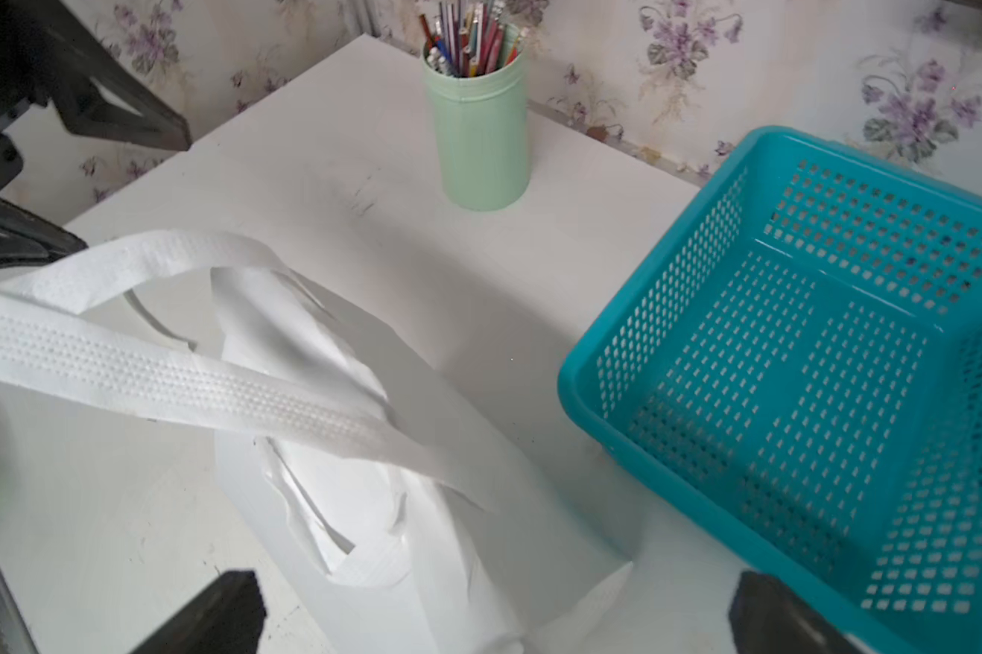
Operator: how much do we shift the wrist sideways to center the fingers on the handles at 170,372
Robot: Left 4.0 inches.
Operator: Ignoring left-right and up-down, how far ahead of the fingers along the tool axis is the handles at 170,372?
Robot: 2.8 inches.
